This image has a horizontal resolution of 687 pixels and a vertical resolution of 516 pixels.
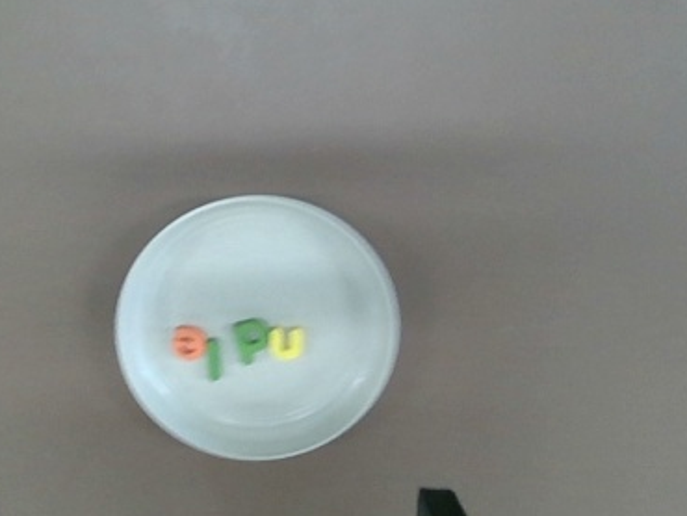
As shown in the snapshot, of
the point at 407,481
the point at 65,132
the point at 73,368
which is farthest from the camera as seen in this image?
the point at 407,481

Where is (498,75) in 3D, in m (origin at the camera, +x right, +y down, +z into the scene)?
(0.105, -0.126, 0.504)

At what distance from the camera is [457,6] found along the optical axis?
489 millimetres

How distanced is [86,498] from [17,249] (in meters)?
0.208

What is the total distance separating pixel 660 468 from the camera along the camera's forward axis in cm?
59.1

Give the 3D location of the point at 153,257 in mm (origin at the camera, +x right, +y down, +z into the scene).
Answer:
(-134, -1, 492)

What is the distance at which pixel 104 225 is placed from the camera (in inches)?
19.78

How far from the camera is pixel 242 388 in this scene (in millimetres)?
537

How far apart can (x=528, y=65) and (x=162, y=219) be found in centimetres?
27.5

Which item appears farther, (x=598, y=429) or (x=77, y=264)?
(x=598, y=429)

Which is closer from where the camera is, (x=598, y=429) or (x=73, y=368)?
(x=73, y=368)

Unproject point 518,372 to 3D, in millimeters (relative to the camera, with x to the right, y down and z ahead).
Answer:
(130, 85, 561)

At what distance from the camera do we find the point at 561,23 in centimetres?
49.9

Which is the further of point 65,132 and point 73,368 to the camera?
point 73,368

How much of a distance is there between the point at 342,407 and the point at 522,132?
9.23 inches

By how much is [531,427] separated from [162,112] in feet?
1.196

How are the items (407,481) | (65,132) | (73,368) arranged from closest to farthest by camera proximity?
(65,132) < (73,368) < (407,481)

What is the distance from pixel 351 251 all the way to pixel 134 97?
0.609 ft

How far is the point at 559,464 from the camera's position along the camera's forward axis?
582 mm

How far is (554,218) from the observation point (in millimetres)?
533

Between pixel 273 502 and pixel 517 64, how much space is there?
0.375m

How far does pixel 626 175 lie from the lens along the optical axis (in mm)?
530

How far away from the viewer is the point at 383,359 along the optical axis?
524 millimetres
